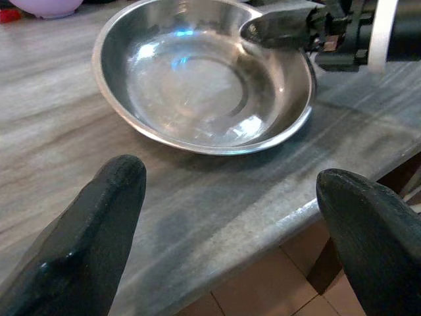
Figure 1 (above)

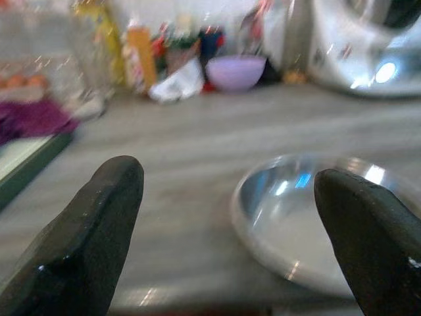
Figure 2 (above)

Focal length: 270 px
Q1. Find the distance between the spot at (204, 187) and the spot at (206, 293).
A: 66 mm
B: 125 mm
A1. B

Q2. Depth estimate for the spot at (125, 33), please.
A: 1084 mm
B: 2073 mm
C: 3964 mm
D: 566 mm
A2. D

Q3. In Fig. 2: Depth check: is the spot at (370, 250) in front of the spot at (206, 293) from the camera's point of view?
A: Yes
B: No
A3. A

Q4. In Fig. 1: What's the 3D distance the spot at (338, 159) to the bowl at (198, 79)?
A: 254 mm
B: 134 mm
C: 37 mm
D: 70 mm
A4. B

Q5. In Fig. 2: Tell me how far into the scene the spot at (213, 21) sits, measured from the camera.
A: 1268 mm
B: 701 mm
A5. B

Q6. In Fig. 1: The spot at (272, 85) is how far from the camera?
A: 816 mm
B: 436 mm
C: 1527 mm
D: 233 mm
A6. D

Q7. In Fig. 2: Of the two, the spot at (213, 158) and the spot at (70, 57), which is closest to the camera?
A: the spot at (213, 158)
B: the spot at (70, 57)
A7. A

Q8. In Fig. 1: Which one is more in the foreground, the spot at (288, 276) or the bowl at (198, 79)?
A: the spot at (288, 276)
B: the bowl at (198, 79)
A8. B

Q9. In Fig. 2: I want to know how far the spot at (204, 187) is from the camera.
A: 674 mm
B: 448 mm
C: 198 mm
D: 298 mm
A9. D

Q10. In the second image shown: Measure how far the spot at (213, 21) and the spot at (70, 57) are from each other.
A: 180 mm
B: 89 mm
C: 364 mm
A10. C

